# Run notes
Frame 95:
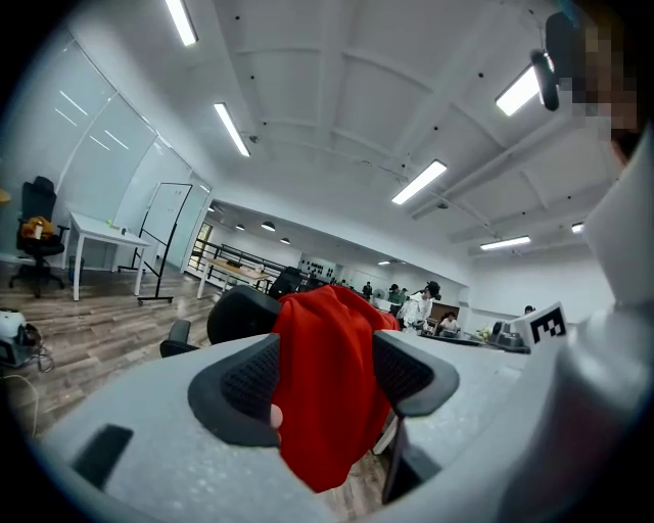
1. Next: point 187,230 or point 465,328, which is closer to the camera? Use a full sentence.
Between point 187,230 and point 465,328, the lens is nearest to point 187,230.
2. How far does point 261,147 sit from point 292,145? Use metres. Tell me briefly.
Straight-line distance, point 292,145 to point 261,147: 0.83m.
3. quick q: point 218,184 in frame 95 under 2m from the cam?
no
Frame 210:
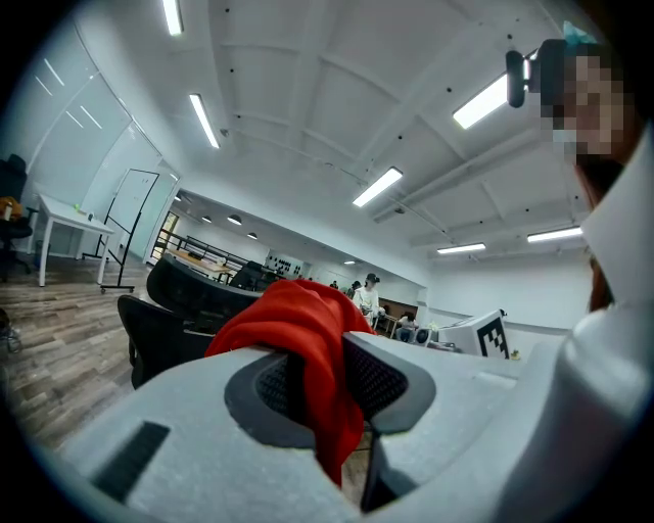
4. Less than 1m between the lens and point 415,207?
no
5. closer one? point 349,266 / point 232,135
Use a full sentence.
Of point 349,266 and point 232,135, the one in front from the camera's view is point 232,135.
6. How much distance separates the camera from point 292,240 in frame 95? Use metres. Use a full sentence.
From where the picture was taken, point 292,240 in frame 95 is about 5.82m away.
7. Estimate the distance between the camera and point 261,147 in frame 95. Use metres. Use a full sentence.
The z-distance from the camera to point 261,147 in frame 95 is 3.19m.
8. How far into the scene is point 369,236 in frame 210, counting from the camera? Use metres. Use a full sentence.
In camera coordinates, point 369,236 in frame 210 has a depth of 4.58m.
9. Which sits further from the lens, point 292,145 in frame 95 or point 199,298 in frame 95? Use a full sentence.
Comparing how far point 199,298 in frame 95 and point 292,145 in frame 95 are from the camera, the farther is point 292,145 in frame 95.
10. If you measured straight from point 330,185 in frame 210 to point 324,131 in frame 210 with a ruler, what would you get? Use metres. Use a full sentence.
Measured point to point, point 330,185 in frame 210 and point 324,131 in frame 210 are 1.61m apart.
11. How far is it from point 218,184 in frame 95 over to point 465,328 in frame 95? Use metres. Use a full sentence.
In the real scene, point 218,184 in frame 95 and point 465,328 in frame 95 are separated by 8.97m, point to point.
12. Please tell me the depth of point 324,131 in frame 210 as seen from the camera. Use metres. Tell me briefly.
Point 324,131 in frame 210 sits 2.51m from the camera.
